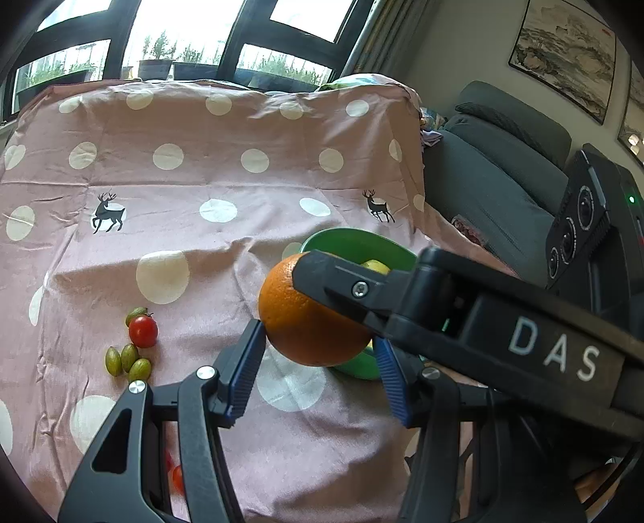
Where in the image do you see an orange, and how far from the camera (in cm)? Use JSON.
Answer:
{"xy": [298, 322], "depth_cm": 10.1}

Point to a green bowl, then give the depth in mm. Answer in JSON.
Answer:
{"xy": [353, 241], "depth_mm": 336}

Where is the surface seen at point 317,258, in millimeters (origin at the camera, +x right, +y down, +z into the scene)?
(-2, -2, 95)

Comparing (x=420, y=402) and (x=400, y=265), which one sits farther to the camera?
(x=400, y=265)

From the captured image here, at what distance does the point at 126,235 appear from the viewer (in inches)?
10.58

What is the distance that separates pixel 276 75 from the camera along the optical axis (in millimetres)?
1060

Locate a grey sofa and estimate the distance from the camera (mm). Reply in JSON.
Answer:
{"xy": [494, 181], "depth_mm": 655}

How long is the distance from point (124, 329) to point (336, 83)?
2.750 ft

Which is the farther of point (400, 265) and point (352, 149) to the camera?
point (352, 149)

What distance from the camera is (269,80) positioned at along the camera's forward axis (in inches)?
41.93

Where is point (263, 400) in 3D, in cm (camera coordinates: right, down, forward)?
(-5.4, 12.4, 19.4)

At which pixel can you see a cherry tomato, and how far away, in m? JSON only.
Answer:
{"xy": [143, 331], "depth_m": 0.181}

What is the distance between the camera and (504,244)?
58.3cm

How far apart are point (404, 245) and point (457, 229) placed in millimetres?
221

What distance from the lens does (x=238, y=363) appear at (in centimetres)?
8.0

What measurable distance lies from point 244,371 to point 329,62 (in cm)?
153.0

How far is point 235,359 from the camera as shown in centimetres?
8.3

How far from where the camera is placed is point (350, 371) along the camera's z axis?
8.77 inches

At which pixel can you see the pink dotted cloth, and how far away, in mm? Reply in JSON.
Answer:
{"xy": [201, 181], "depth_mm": 422}

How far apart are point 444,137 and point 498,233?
17.17 inches

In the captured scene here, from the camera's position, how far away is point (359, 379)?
0.768 ft

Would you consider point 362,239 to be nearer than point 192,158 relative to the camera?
Yes
